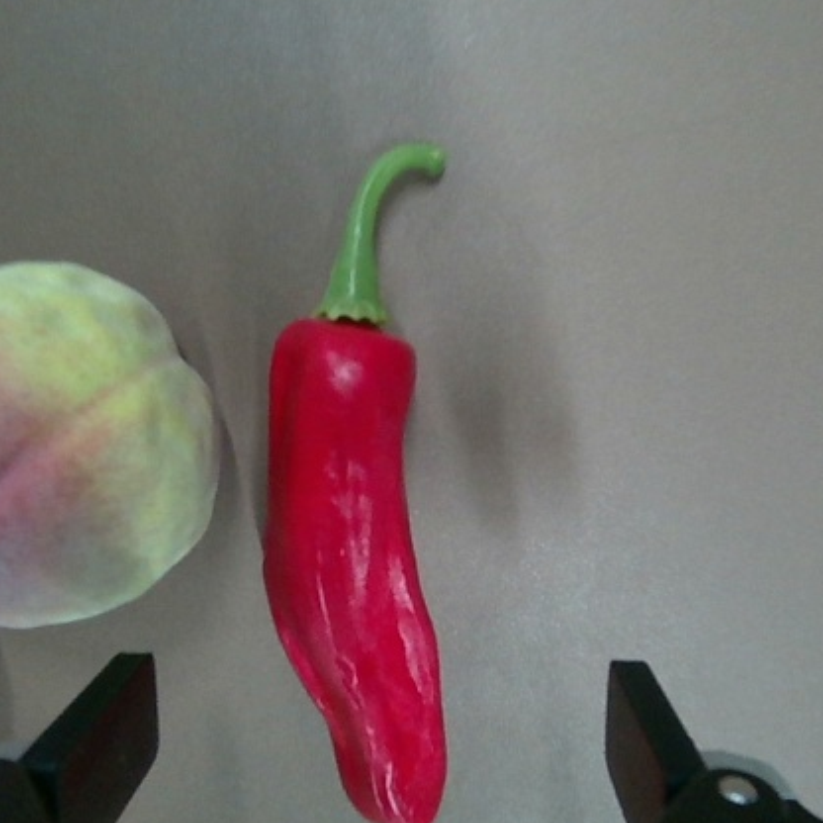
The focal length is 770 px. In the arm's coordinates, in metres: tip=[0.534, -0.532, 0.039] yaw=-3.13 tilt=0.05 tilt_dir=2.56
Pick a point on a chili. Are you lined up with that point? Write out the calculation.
Chili: at (351, 566)
Going straight down, the gripper lands at: (383, 695)
Offset right in the picture ≈ -0.006 m
Offset up in the picture ≈ 0.030 m
Picture right, in the arm's axes = (cos(yaw), sin(yaw)) = (cos(-3.13), sin(-3.13)) = (-1.000, -0.012)
Picture up, in the arm's axes = (-sin(yaw), cos(yaw)) = (0.012, -1.000)
Move = offset right * picture right + offset up * picture up = -0.006 * (-1.000, -0.012) + 0.030 * (0.012, -1.000) = (0.006, -0.030) m
Target = tip + move = (0.534, -0.532) + (0.006, -0.030) = (0.540, -0.562) m
Length of the move = sqrt(0.006^2 + (-0.030)^2) = 0.031 m
Lined up (within 0.02 m)? 0.031 >= 0.02, so no
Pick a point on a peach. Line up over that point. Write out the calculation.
Peach: at (12, 444)
Going straight down, the gripper lands at: (383, 695)
Offset right in the picture ≈ -0.062 m
Offset up in the picture ≈ 0.061 m
Picture right, in the arm's axes = (cos(yaw), sin(yaw)) = (cos(-3.13), sin(-3.13)) = (-1.000, -0.012)
Picture up, in the arm's axes = (-sin(yaw), cos(yaw)) = (0.012, -1.000)
Move = offset right * picture right + offset up * picture up = -0.062 * (-1.000, -0.012) + 0.061 * (0.012, -1.000) = (0.063, -0.060) m
Target = tip + move = (0.534, -0.532) + (0.063, -0.060) = (0.597, -0.592) m
Length of the move = sqrt(0.063^2 + (-0.060)^2) = 0.087 m
Lined up before the move (within 0.02 m)? 0.087 >= 0.02, so no
